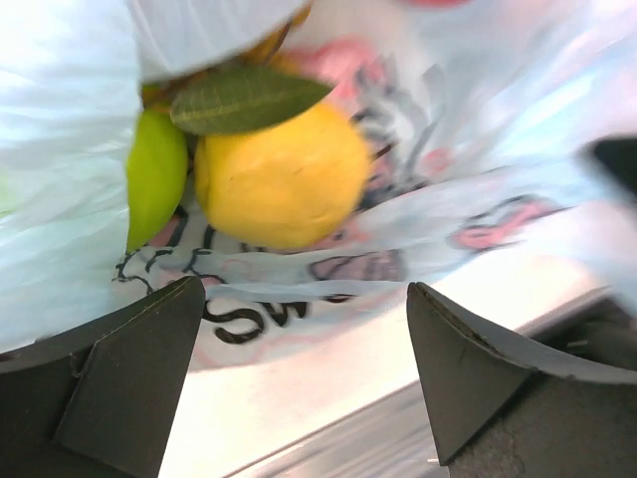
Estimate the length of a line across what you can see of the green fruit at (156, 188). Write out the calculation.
Physical span ≈ 4.8 cm
Edges: (156, 112), (156, 233)
Span in pixels = 233 − 112 = 121 px
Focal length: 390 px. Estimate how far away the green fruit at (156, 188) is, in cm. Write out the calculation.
Distance = focal length × physical span ÷ span in pixels = 390 × 4.8 ÷ 121 = 15.5 cm
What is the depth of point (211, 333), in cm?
17.8
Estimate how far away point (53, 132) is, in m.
0.10
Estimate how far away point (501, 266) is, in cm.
31.2
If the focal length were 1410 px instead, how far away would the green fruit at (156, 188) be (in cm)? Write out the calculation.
Distance = focal length × physical span ÷ span in pixels = 1410 × 4.8 ÷ 121 = 55.9 cm
